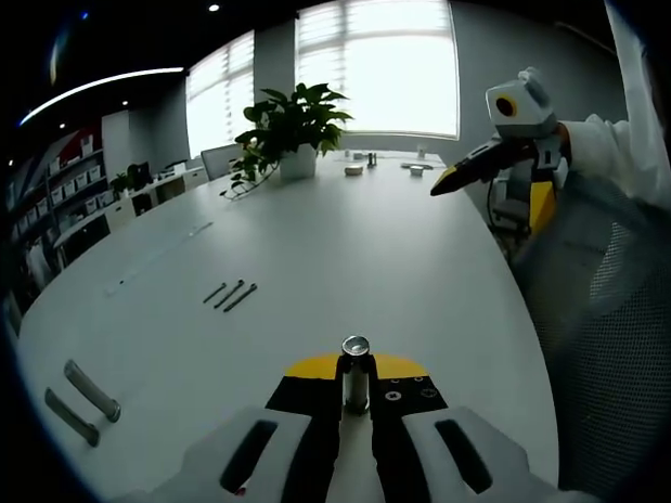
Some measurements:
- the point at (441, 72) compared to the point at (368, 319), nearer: the point at (368, 319)
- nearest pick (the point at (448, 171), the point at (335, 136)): the point at (448, 171)
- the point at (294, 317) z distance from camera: 21.2 cm
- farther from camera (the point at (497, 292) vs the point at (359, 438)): the point at (497, 292)
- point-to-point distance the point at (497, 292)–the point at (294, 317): 22.4 cm
